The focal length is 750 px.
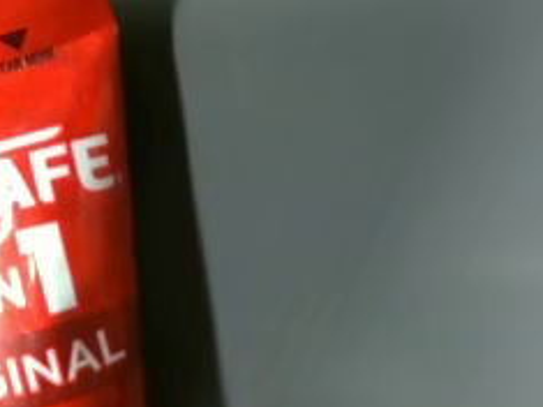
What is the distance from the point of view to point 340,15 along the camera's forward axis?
0.09 meters

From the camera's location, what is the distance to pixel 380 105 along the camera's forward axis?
0.09 metres

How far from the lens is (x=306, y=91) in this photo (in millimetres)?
93

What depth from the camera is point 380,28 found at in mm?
92

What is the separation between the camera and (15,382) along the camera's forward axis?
0.07 metres

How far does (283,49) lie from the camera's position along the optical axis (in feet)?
0.30

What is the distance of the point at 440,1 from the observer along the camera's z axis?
0.09 m

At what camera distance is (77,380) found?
77 millimetres
